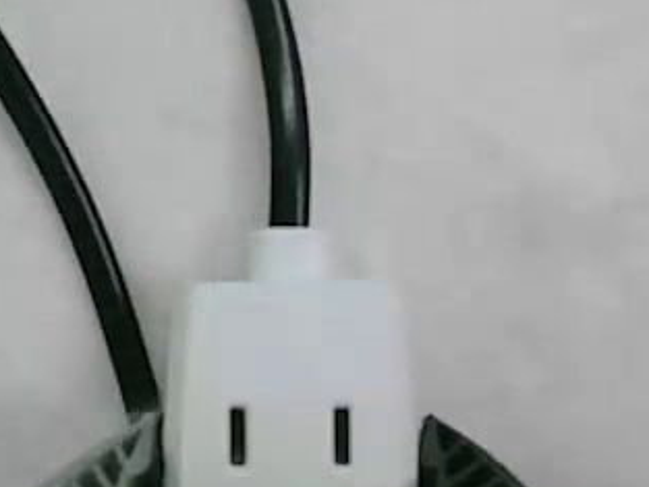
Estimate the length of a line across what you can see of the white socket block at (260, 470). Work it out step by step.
True size ≈ 2.9 cm
Edges: (166, 470), (415, 470)
Apparent size = 415 - 166 = 249 px
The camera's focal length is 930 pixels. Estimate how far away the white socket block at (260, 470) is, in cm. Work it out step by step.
Depth = focal length · true size / apparent size = 930 · 2.9 / 249 = 10.8 cm
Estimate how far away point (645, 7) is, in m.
0.122
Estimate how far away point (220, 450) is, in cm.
10.9
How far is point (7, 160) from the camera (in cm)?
13.2
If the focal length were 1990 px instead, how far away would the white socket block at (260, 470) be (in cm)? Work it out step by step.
Depth = focal length · true size / apparent size = 1990 · 2.9 / 249 = 23.2 cm
